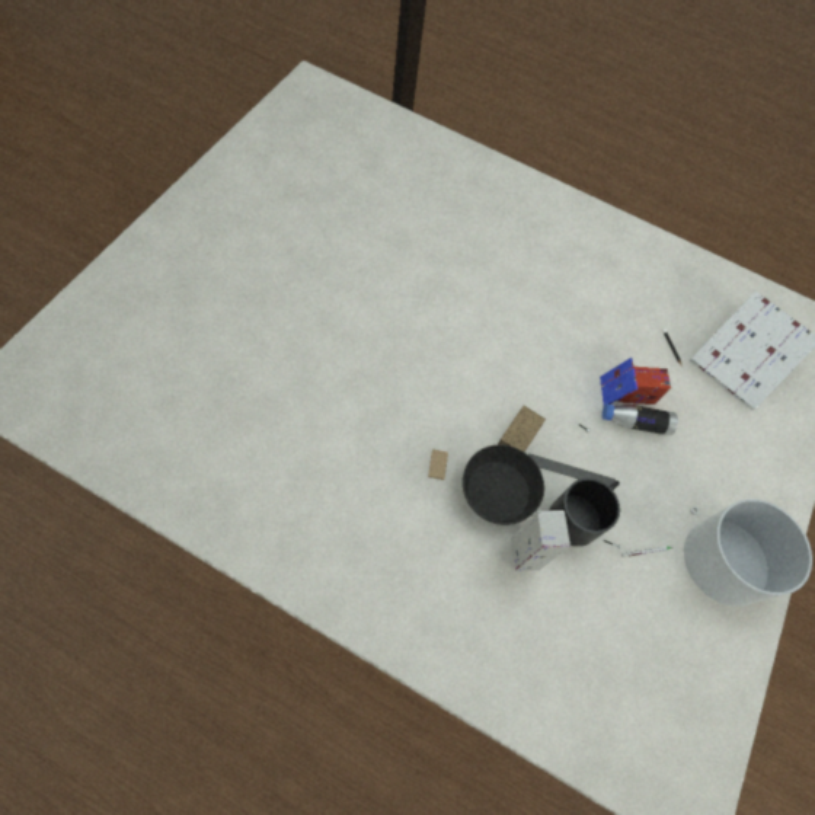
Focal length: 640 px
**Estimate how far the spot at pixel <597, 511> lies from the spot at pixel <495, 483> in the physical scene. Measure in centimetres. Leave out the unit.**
18.3

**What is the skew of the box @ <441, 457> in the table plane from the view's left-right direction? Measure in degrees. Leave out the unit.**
81

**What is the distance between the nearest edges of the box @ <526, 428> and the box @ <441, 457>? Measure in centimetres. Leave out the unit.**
9.4

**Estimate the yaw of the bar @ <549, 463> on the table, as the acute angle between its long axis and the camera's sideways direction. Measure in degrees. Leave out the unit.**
16

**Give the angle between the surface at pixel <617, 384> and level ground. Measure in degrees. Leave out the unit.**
69

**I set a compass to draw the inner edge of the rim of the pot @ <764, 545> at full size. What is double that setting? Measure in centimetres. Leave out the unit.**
14.5

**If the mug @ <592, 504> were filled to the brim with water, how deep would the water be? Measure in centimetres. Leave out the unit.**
8.1

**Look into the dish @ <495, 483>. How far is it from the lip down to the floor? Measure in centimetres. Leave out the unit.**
4.2

